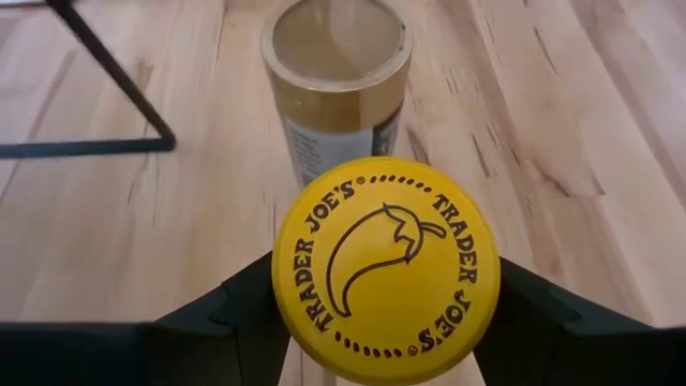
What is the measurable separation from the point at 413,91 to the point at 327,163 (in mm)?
143

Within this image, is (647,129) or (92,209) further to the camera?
(647,129)

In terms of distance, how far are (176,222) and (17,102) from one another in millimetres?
185

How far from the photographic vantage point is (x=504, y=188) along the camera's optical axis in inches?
8.97

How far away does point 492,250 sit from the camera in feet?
0.235

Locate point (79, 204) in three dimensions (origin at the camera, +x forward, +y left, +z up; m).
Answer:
(0.229, 0.177, -0.005)

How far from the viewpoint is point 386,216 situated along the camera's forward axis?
73 mm

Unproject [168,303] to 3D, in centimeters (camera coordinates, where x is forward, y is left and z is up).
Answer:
(19.8, 10.1, -6.1)

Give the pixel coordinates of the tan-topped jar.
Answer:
(337, 79)

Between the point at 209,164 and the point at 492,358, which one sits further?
the point at 209,164

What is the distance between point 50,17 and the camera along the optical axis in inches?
12.65

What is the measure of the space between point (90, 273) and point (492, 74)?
0.315 metres

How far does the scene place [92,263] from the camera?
0.690ft

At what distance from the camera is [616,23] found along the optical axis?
0.302 metres

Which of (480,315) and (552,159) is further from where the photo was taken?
(552,159)

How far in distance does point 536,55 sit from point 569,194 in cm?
13.2

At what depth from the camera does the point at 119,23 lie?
12.48 inches

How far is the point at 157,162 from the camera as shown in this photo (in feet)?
0.800
